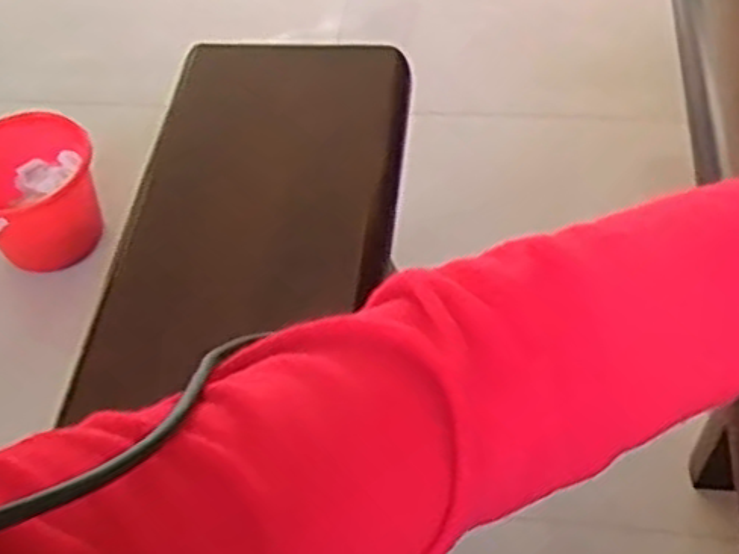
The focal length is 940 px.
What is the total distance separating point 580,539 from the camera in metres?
1.07

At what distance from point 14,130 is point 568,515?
99.7 cm

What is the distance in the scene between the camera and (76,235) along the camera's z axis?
4.756 ft

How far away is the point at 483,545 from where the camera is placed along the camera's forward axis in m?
1.09

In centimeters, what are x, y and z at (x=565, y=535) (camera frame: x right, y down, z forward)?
(22.5, 29.6, 108.2)

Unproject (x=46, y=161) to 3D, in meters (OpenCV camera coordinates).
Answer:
(-0.501, -0.180, 1.454)

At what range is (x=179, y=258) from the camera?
113.9 centimetres

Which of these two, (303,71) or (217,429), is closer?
(217,429)

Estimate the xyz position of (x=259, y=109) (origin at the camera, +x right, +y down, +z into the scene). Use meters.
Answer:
(-0.124, -0.189, 1.065)

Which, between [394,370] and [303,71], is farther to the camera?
[303,71]

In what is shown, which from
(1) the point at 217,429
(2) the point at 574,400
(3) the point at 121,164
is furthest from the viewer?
(3) the point at 121,164

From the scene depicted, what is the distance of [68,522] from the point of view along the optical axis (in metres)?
0.22

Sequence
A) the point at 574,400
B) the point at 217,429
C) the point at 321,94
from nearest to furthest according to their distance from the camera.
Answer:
the point at 217,429, the point at 574,400, the point at 321,94

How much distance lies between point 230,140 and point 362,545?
857 millimetres

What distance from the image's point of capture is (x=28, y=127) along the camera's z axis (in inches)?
57.24

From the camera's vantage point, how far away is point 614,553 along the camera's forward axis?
1.06m

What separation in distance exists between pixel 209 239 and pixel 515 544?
19.83 inches

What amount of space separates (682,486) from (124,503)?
3.052 feet

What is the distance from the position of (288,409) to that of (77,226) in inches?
49.01

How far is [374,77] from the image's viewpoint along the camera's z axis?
1.08m

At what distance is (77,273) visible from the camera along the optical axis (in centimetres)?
150.7

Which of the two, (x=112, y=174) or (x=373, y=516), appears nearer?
(x=373, y=516)

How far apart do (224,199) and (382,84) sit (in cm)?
22.4
